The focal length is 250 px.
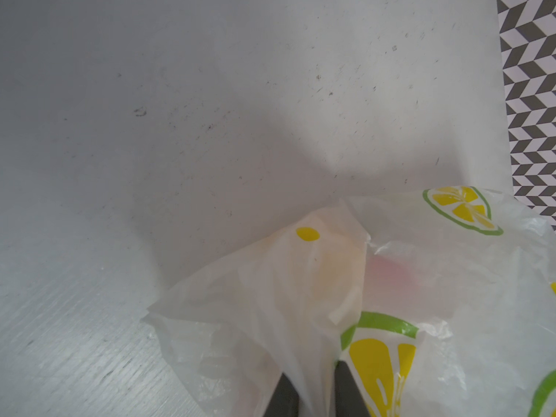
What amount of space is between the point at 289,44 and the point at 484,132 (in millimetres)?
382

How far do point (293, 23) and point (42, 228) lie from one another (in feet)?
0.62

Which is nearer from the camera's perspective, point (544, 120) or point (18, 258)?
point (18, 258)

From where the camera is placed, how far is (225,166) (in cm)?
16.9

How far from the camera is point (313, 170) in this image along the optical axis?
205 mm

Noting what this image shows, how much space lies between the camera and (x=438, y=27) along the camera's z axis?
11.00 inches

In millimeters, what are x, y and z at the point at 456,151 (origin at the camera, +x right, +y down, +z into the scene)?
(258, -77, 337)

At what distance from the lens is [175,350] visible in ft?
0.50

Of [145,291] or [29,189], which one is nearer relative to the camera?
[29,189]

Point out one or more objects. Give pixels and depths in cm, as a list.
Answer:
- plastic bag (467, 277): 11.8 cm

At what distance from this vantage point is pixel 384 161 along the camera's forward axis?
251 millimetres

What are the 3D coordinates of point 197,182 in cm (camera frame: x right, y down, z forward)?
(-4.8, -1.4, 16.0)

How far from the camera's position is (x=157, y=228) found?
0.496 ft

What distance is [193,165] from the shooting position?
0.522 ft

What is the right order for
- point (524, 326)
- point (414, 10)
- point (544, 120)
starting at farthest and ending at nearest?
1. point (544, 120)
2. point (414, 10)
3. point (524, 326)

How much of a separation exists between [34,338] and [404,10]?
363 millimetres

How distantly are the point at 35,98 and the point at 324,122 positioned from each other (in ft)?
0.55

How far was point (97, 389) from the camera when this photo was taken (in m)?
0.14
